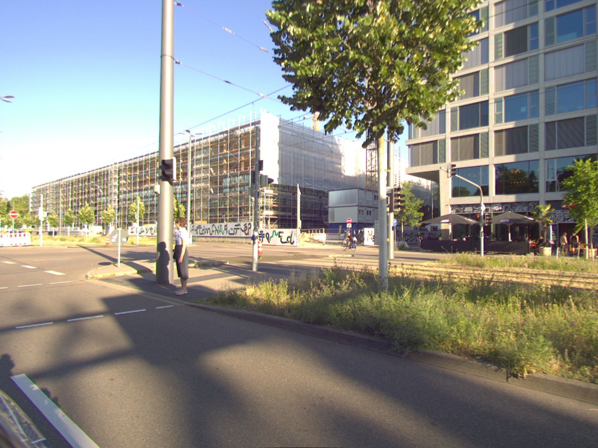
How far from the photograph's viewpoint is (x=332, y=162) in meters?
78.4

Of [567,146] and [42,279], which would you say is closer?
[42,279]

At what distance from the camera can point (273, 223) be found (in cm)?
8007

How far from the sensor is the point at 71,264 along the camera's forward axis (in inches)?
612

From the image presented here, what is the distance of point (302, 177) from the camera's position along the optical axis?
71.2 m

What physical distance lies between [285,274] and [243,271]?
1.61 m

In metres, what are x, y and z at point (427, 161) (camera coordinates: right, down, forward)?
(14.05, -6.73, 40.70)

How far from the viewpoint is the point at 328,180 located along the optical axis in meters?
77.2

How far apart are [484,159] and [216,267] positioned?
32.3 m

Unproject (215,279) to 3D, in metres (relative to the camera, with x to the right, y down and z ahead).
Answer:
(-2.29, 1.49, 10.28)

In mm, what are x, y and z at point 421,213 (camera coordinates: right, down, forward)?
(12674, -1085, 38441)

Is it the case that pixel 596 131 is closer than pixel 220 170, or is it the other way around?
pixel 596 131

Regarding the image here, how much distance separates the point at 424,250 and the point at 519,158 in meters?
12.2

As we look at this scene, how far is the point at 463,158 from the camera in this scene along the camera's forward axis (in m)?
38.2

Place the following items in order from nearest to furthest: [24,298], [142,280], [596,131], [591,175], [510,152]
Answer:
[24,298]
[142,280]
[591,175]
[596,131]
[510,152]

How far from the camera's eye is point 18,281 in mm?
10668

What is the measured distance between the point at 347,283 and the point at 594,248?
87.9ft

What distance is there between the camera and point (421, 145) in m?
41.1

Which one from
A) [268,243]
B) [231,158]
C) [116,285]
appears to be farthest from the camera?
[231,158]

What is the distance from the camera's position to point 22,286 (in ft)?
32.2

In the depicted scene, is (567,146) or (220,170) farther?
(220,170)

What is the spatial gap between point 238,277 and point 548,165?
33.6 metres

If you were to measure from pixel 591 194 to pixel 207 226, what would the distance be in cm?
5016
